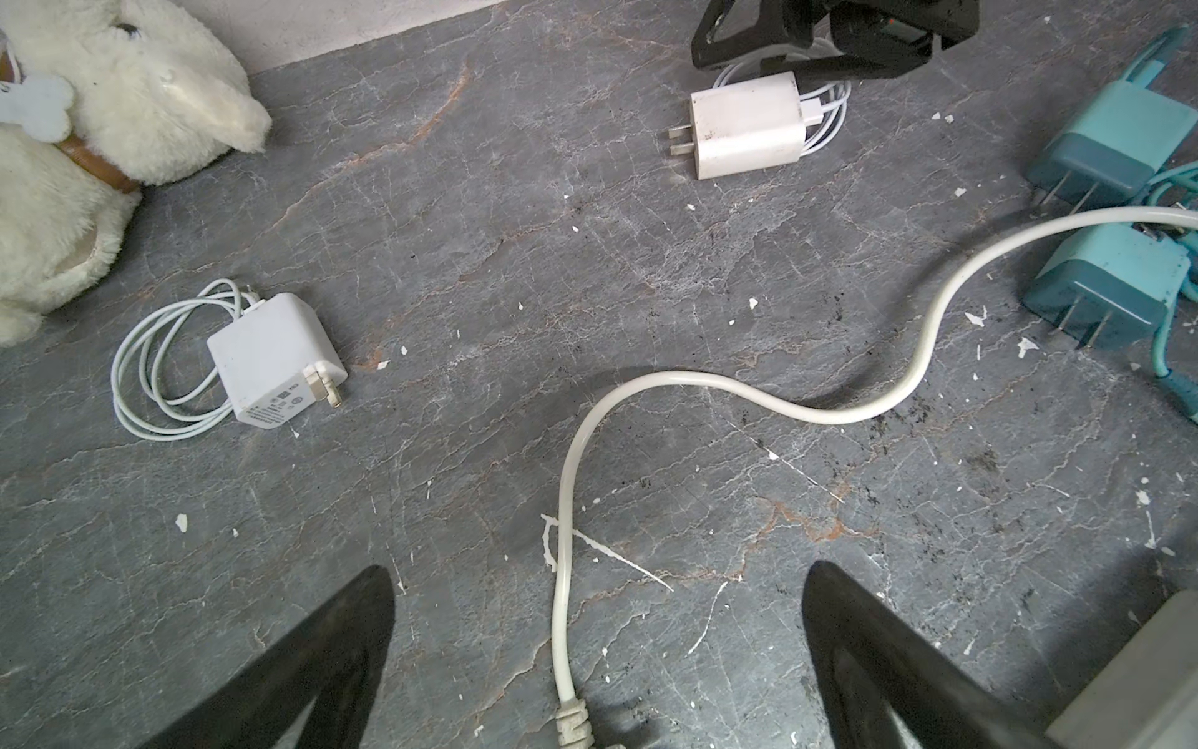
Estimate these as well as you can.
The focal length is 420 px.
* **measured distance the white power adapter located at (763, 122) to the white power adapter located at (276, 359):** 29.4 cm
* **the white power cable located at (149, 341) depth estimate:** 26.7 cm
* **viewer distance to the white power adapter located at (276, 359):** 22.2 cm
